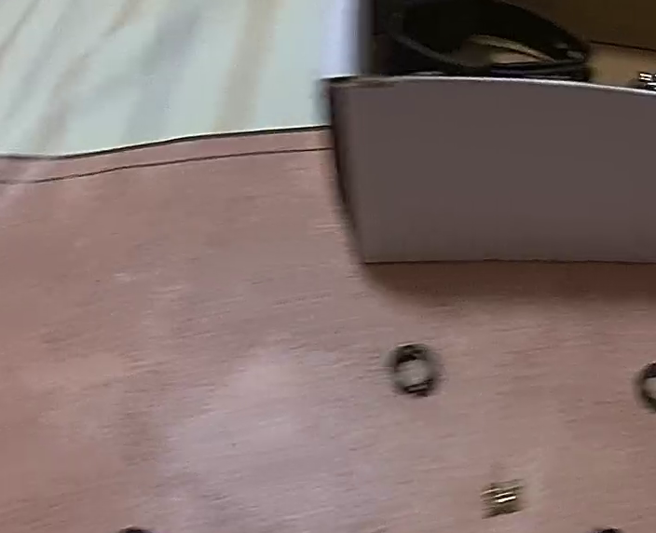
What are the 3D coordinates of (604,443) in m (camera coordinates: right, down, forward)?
(0.074, 0.045, 0.134)

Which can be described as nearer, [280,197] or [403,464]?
[403,464]

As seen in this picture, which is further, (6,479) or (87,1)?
(87,1)

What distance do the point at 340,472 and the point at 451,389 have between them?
0.037 m

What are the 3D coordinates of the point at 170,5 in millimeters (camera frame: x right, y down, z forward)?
(-81, -137, 265)

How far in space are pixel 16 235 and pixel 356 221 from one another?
0.134 meters

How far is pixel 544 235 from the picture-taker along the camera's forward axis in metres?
0.154

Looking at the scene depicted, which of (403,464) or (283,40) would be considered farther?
(283,40)

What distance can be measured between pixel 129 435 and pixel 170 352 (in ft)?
0.090

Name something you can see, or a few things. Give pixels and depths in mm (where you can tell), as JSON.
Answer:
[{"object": "white cardboard box", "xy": [598, 188], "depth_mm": 134}, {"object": "dark band", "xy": [486, 30]}]

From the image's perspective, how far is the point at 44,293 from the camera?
0.181 m

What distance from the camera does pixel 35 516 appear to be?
140mm

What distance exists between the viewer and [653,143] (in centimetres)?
11.7

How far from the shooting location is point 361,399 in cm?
14.9

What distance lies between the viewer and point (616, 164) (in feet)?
0.410

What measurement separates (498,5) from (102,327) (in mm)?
186

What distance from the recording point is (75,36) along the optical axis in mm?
270

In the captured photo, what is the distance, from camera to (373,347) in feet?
0.515
